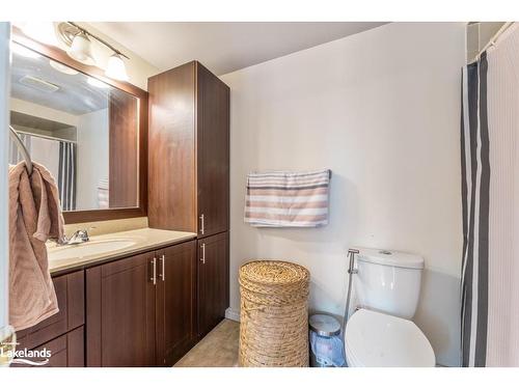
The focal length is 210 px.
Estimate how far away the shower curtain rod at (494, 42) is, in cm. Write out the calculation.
Opposite edges: (472, 60), (515, 22)
True size: about 25.5 cm
Apparent size = sqrt((515 - 472)^2 + (60 - 22)^2) = 57 px
Distance = focal length * true size / apparent size = 210 * 25.5 / 57 = 93.9 cm
